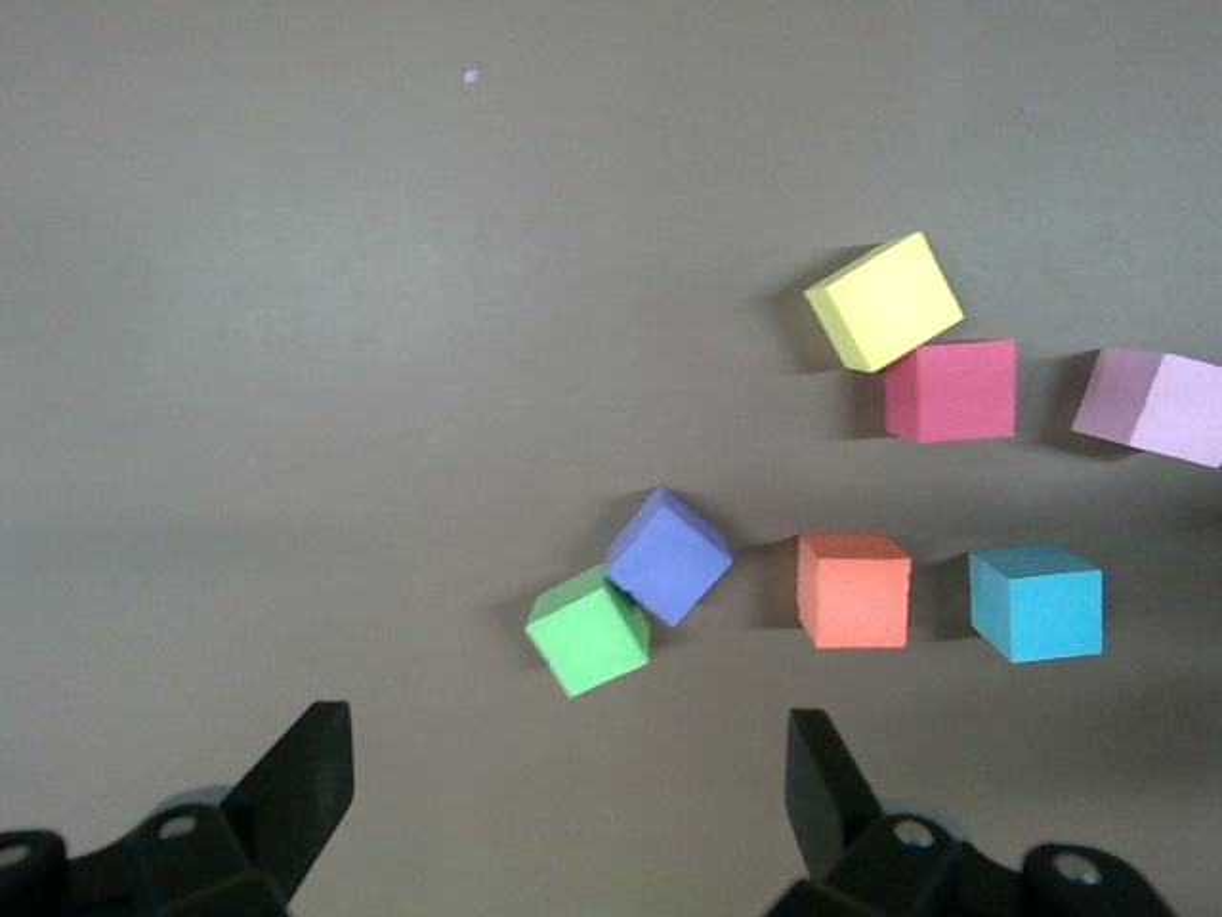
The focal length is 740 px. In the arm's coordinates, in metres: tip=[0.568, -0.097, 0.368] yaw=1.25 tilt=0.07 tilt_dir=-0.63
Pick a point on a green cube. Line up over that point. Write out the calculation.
Green cube: pixel (587, 629)
Spot straight below the gripper: (614, 473)
Offset right in the image ≈ -0.018 m
Offset up in the image ≈ -0.095 m
Image right, in the arm's axes = (cos(yaw), sin(yaw)) = (cos(1.25), sin(1.25)) = (0.315, 0.949)
Image up, in the arm's axes = (-sin(yaw), cos(yaw)) = (-0.949, 0.315)
Move = offset right * image right + offset up * image up = -0.018 * (0.315, 0.949) + (-0.095) * (-0.949, 0.315) = (0.084, -0.047) m
Target = tip + move = (0.568, -0.097) + (0.084, -0.047) = (0.652, -0.144) m
Length of the move = sqrt(0.084^2 + (-0.047)^2) = 0.096 m
Lined up to begin with (within 0.02 m)? 0.096 >= 0.02, so no
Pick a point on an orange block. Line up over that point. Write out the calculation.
Orange block: pixel (854, 577)
Spot straight below the gripper: (614, 473)
Offset right in the image ≈ 0.156 m
Offset up in the image ≈ -0.061 m
Image right, in the arm's axes = (cos(yaw), sin(yaw)) = (cos(1.25), sin(1.25)) = (0.315, 0.949)
Image up, in the arm's axes = (-sin(yaw), cos(yaw)) = (-0.949, 0.315)
Move = offset right * image right + offset up * image up = 0.156 * (0.315, 0.949) + (-0.061) * (-0.949, 0.315) = (0.107, 0.129) m
Target = tip + move = (0.568, -0.097) + (0.107, 0.129) = (0.675, 0.032) m
Length of the move = sqrt(0.107^2 + 0.129^2) = 0.168 m
Lined up to begin with (within 0.02 m)? 0.168 >= 0.02, so no
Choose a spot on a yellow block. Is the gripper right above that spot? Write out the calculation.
Yellow block: pixel (884, 304)
Spot straight below the gripper: (614, 473)
Offset right in the image ≈ 0.167 m
Offset up in the image ≈ 0.112 m
Image right, in the arm's axes = (cos(yaw), sin(yaw)) = (cos(1.25), sin(1.25)) = (0.315, 0.949)
Image up, in the arm's axes = (-sin(yaw), cos(yaw)) = (-0.949, 0.315)
Move = offset right * image right + offset up * image up = 0.167 * (0.315, 0.949) + 0.112 * (-0.949, 0.315) = (-0.054, 0.194) m
Target = tip + move = (0.568, -0.097) + (-0.054, 0.194) = (0.514, 0.097) m
Length of the move = sqrt((-0.054)^2 + 0.194^2) = 0.201 m
Lined up (within 0.02 m)? 0.201 >= 0.02, so no
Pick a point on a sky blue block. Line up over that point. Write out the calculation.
Sky blue block: pixel (1037, 597)
Spot straight below the gripper: (614, 473)
Offset right in the image ≈ 0.276 m
Offset up in the image ≈ -0.075 m
Image right, in the arm's axes = (cos(yaw), sin(yaw)) = (cos(1.25), sin(1.25)) = (0.315, 0.949)
Image up, in the arm's axes = (-sin(yaw), cos(yaw)) = (-0.949, 0.315)
Move = offset right * image right + offset up * image up = 0.276 * (0.315, 0.949) + (-0.075) * (-0.949, 0.315) = (0.158, 0.238) m
Target = tip + move = (0.568, -0.097) + (0.158, 0.238) = (0.726, 0.141) m
Length of the move = sqrt(0.158^2 + 0.238^2) = 0.286 m
Lined up to begin with (within 0.02 m)? 0.286 >= 0.02, so no
